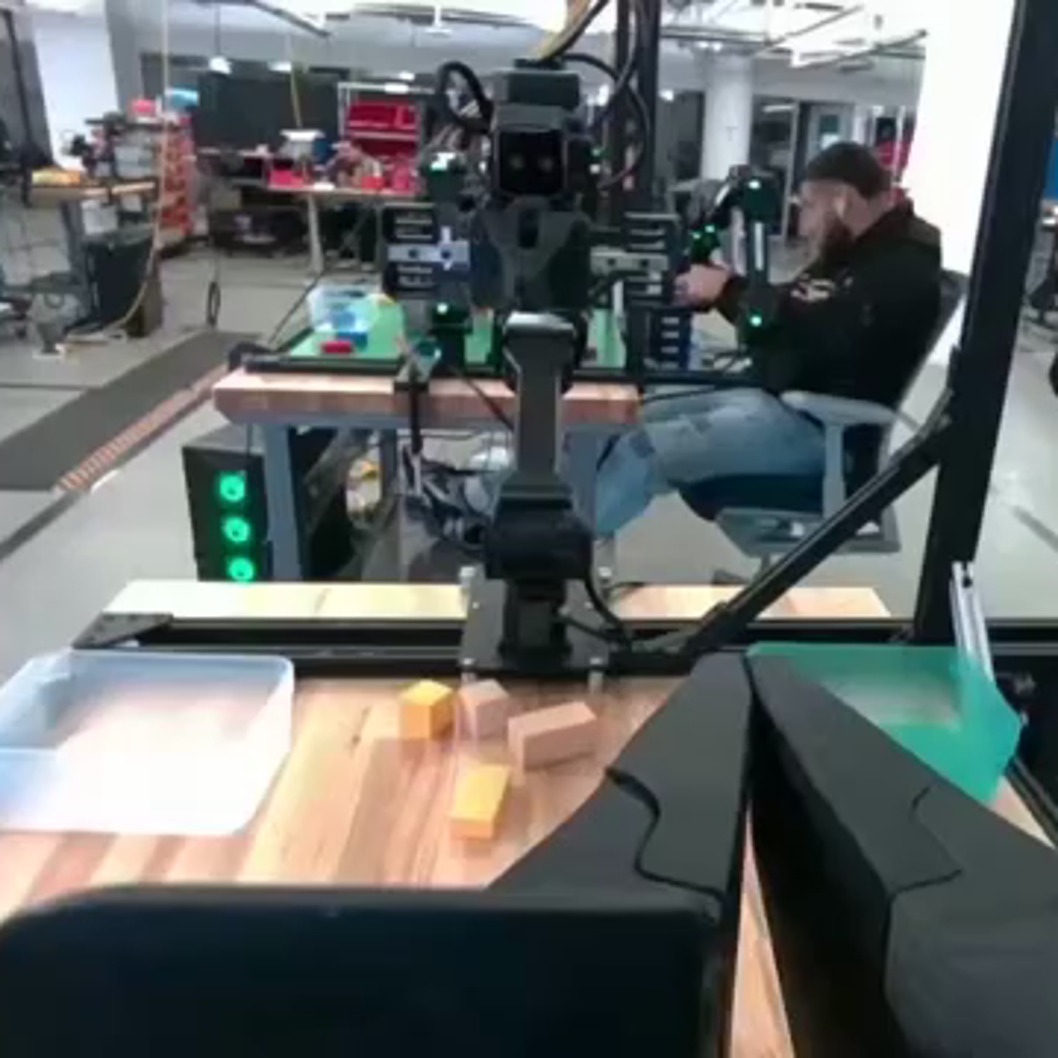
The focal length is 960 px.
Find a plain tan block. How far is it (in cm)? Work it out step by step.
Position in the image: (553, 733)
Edges: (509, 745), (595, 725)
Size in the image = √((595 - 509)² + (745 - 725)²) = 88 px
Real size ≈ 6.6 cm
Distance = focal length × real size / size in the image = 960 × 6.6 / 88 = 72.0 cm
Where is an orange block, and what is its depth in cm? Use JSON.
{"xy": [480, 792], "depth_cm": 66.7}
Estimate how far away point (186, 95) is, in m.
5.130
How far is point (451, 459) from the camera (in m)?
2.698
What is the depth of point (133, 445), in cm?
392.8
